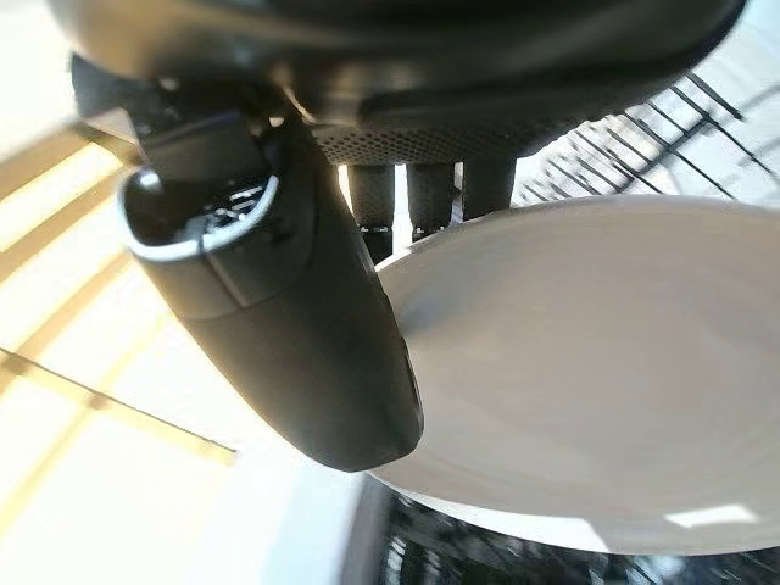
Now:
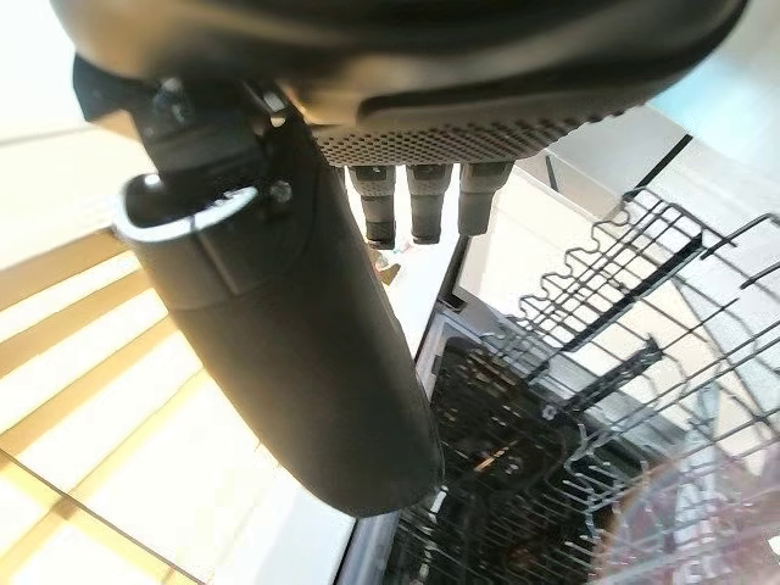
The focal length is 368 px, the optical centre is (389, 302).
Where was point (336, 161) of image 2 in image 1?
on the gripper
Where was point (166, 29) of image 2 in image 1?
on the gripper
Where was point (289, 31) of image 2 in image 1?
on the gripper
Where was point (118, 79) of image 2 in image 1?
on the gripper
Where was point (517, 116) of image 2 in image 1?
on the gripper
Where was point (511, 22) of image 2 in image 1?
on the gripper
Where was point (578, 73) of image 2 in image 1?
on the gripper
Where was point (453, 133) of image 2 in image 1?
on the gripper
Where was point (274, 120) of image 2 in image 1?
on the gripper
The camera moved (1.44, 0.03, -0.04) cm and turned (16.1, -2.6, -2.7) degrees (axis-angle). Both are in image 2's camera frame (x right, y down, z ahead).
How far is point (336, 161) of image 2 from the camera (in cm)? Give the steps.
Match in image 1: it moves with the camera, so can't triangulate
Depth by eye ≈ 8.4 cm
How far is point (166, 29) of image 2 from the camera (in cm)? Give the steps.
Match in image 1: it moves with the camera, so can't triangulate
Depth by eye ≈ 4.2 cm
